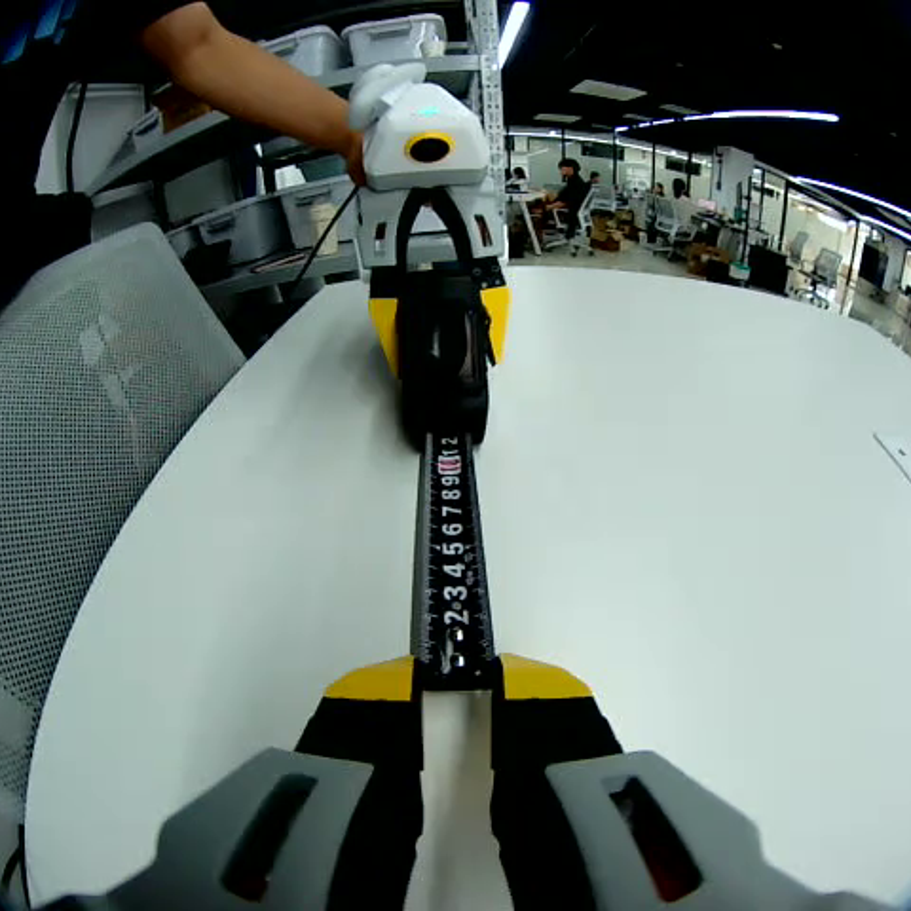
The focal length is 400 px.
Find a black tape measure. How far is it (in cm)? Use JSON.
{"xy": [458, 659], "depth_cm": 11.9}
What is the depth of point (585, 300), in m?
0.42
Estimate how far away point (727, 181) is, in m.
3.52
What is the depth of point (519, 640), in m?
0.13
